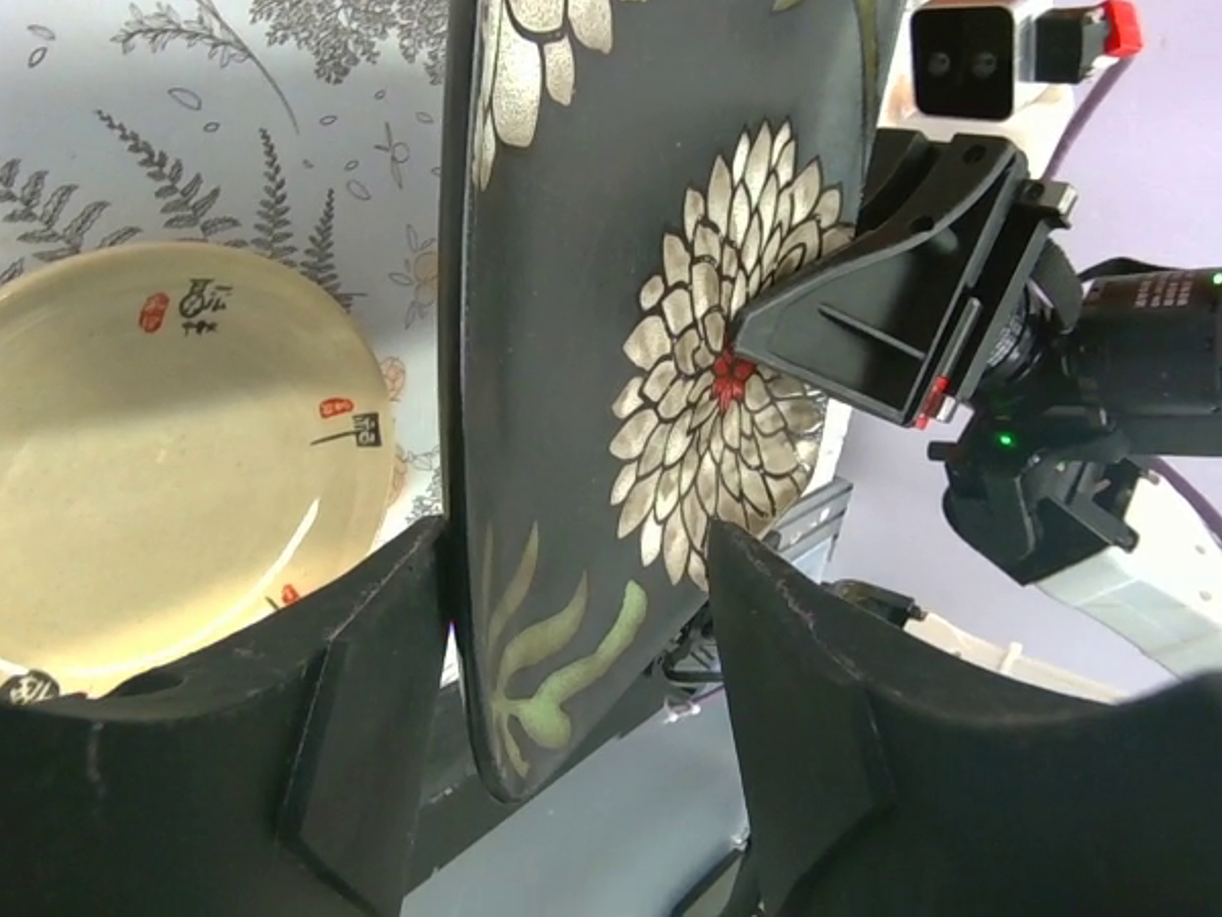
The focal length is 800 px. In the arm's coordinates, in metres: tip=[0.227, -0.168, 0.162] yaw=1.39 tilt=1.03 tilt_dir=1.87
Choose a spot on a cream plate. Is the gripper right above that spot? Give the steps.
Cream plate: pixel (176, 426)
Spot straight below the gripper: (516, 507)
Offset right in the image ~ -0.002 m
Offset up in the image ~ -0.017 m, after correcting for the viewing angle (in raw pixels, the point is above the landing spot)
Image right, in the arm's axes = (cos(yaw), sin(yaw)) = (cos(1.39), sin(1.39)) = (0.180, 0.984)
Image up, in the arm's axes = (-sin(yaw), cos(yaw)) = (-0.984, 0.180)
Move = offset right * image right + offset up * image up = -0.002 * (0.180, 0.984) + (-0.017) * (-0.984, 0.180) = (0.016, -0.005) m
Goal = tip + move = (0.227, -0.168) + (0.016, -0.005) = (0.243, -0.173) m
Distance to move = sqrt(0.016**2 + (-0.005)**2) = 0.017 m
Lined up (within 0.02 m)? 0.017 < 0.02, so yes
